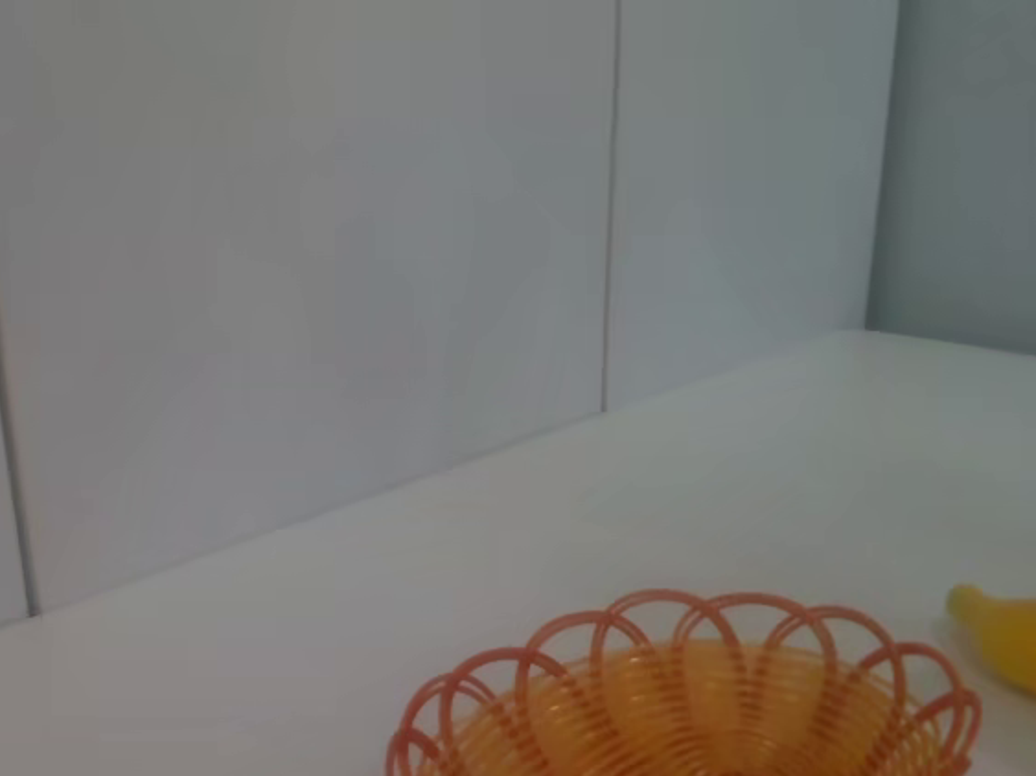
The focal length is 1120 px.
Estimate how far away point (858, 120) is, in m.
0.863
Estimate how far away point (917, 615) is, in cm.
45.8
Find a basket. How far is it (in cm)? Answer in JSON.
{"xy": [683, 754], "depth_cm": 34.6}
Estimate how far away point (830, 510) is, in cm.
56.6
